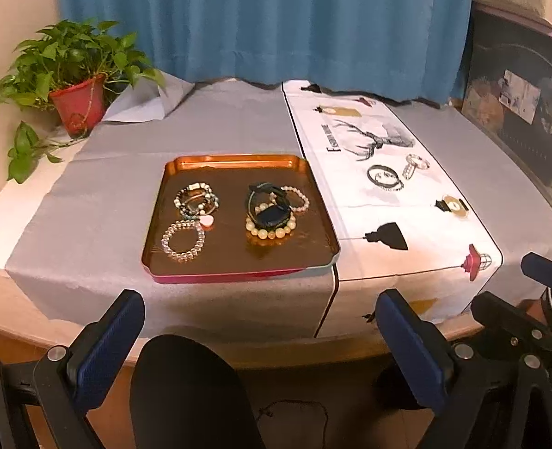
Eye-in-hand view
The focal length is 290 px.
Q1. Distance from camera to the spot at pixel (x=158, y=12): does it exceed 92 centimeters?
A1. No.

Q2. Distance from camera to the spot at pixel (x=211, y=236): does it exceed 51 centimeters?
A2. No.

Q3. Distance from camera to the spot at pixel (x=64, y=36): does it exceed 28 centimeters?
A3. Yes.

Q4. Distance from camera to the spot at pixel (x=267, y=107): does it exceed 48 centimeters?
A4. Yes.

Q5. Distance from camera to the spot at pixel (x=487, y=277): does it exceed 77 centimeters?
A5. No.

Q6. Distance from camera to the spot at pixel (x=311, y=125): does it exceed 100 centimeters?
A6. No.

